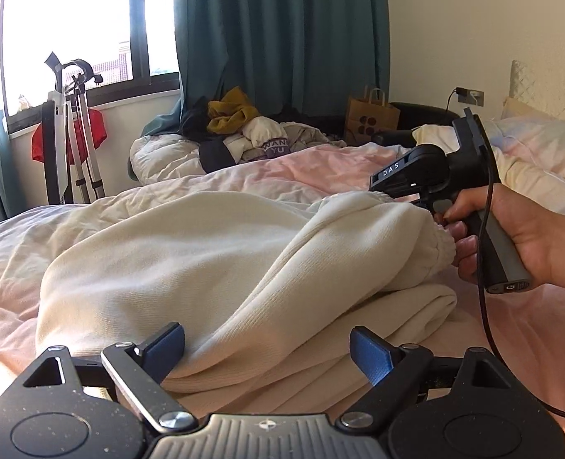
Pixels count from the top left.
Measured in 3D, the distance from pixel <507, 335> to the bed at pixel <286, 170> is 46.0cm.
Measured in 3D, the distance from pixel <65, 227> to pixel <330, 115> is 165.1cm.
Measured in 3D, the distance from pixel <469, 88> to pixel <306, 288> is 178.6cm.
